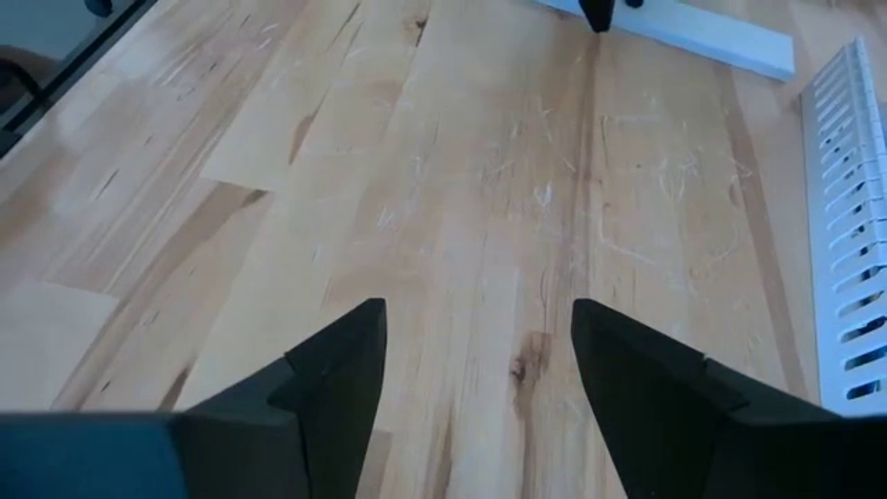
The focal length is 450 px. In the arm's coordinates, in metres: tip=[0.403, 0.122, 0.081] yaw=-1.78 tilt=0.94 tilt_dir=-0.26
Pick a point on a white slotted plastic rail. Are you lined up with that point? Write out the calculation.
White slotted plastic rail: pixel (846, 151)
Going straight down, the gripper lands at: (452, 417)
Gap right in the image ~ 0.233 m
Gap up in the image ~ 0.151 m
Image right, in the arm's axes = (cos(yaw), sin(yaw)) = (cos(-1.78), sin(-1.78)) = (-0.208, -0.978)
Image up, in the arm's axes = (-sin(yaw), cos(yaw)) = (0.978, -0.208)
Move = gap right * image right + gap up * image up = 0.233 * (-0.208, -0.978) + 0.151 * (0.978, -0.208) = (0.099, -0.259) m
Goal = tip + move = (0.403, 0.122) + (0.099, -0.259) = (0.502, -0.137) m
Length of the move = sqrt(0.099**2 + (-0.259)**2) = 0.277 m
Lined up (within 0.02 m)? 0.277 >= 0.02, so no
